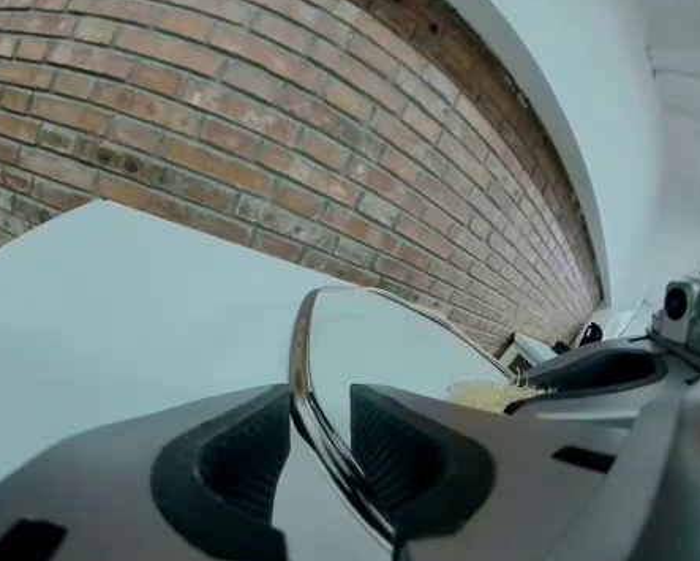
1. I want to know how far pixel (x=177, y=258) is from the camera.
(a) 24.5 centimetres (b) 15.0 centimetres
a
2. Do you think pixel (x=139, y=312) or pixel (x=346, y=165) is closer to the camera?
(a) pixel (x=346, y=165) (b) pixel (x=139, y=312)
b
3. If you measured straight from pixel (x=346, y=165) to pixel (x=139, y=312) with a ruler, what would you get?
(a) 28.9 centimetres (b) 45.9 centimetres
b
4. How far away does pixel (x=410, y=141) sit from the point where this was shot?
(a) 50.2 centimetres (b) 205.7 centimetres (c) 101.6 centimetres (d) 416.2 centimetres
a
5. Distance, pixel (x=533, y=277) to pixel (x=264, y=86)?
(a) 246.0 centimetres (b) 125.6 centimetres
b
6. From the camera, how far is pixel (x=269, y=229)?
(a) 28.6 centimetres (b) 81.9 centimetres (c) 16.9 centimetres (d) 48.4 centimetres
d
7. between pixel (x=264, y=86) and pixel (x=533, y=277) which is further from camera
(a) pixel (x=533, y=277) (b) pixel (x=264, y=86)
a
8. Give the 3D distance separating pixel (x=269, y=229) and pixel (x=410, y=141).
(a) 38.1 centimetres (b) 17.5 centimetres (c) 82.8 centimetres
a
